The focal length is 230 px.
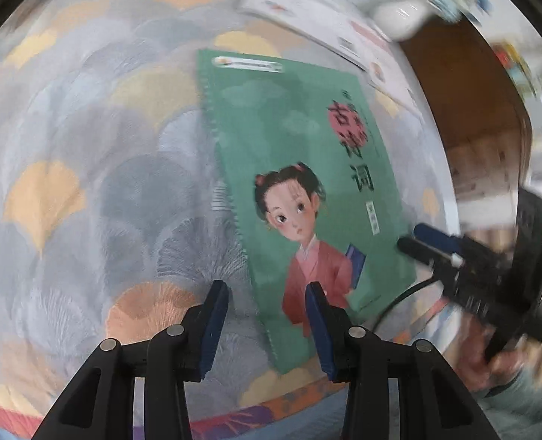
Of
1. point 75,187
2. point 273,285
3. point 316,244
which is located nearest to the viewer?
point 75,187

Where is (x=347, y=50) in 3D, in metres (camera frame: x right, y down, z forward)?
(0.100, -0.219, 0.226)

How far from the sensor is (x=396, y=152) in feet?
0.765

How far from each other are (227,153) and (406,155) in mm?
232

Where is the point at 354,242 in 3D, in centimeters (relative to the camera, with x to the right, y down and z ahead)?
(6.7, 1.7, 17.5)

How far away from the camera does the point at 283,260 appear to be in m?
0.141

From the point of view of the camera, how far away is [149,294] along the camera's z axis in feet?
0.329

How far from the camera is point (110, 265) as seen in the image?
0.305 ft

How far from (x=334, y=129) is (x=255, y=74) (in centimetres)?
8.1

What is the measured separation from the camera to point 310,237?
0.505ft

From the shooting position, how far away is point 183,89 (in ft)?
0.410

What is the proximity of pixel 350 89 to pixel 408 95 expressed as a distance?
0.601ft

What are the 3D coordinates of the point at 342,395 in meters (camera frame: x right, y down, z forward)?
(0.063, 0.150, 0.149)

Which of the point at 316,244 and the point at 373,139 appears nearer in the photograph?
the point at 316,244

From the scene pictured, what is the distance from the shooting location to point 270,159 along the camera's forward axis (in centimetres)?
14.8

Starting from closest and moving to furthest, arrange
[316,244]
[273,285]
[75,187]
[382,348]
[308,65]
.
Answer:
[382,348]
[75,187]
[273,285]
[316,244]
[308,65]

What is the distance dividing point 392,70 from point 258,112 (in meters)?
0.307

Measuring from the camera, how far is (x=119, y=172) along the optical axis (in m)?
0.101

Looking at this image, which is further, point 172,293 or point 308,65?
point 308,65

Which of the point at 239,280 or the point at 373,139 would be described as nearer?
the point at 239,280

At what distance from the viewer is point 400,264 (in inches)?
8.15

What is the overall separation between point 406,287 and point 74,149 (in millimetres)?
303

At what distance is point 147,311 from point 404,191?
0.263 meters
